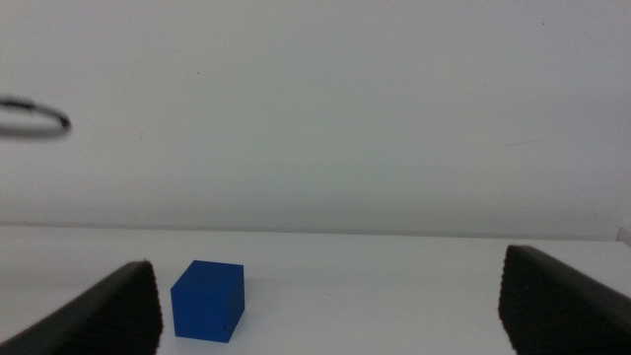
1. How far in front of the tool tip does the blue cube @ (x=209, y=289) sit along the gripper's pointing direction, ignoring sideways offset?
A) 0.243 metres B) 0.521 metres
A
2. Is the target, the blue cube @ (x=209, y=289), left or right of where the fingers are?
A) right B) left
B
